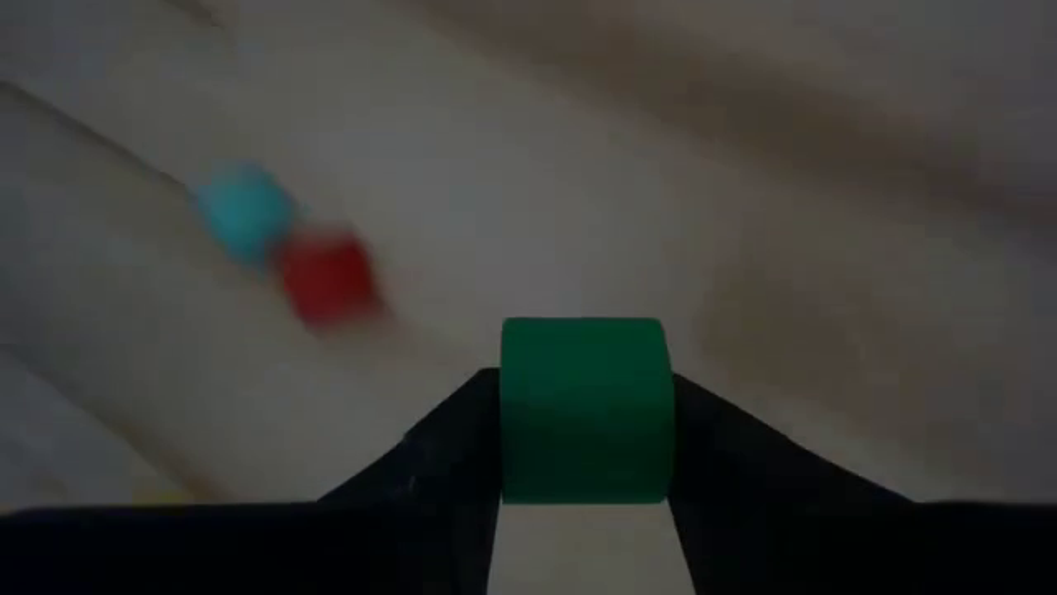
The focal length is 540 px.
Input: Which has the larger distance to the camera, the green block @ (585,372) or the light blue block @ (243,200)?
Output: The light blue block
Input: Determine the physical width of the green block @ (585,372). (Unit: millimetres) A rough figure will do.
Output: 29mm
Input: need distance the light blue block @ (243,200) to the red block @ (324,265)
(Unit: millimetres) A rough figure will do.
Output: 48mm
